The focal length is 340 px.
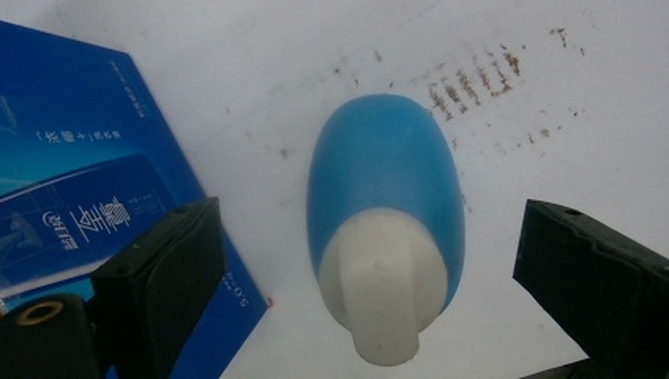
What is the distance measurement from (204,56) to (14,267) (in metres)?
0.192

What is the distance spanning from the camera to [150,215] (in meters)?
0.227

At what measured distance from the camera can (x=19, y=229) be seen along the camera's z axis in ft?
0.500

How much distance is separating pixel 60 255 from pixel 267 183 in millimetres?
148

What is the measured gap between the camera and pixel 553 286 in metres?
0.083

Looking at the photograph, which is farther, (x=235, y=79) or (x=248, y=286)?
(x=248, y=286)

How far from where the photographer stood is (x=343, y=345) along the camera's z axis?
1.006ft

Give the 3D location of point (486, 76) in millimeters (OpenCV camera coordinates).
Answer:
(109, -81, 245)

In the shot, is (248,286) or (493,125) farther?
(248,286)

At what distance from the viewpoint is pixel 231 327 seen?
25.4cm

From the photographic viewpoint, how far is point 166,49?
0.276 metres

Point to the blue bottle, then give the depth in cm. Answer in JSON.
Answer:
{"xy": [382, 213], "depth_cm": 9.2}

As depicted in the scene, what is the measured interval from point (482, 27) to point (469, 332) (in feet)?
0.783

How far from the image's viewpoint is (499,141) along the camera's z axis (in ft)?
0.828

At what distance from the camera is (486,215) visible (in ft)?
0.868

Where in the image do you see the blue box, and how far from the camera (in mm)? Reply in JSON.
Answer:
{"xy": [85, 180], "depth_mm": 193}

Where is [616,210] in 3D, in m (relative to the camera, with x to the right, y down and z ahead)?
(0.207, 0.015, 0.250)

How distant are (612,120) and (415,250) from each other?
242 mm

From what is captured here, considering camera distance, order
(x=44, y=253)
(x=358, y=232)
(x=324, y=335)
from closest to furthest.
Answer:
(x=358, y=232) < (x=44, y=253) < (x=324, y=335)
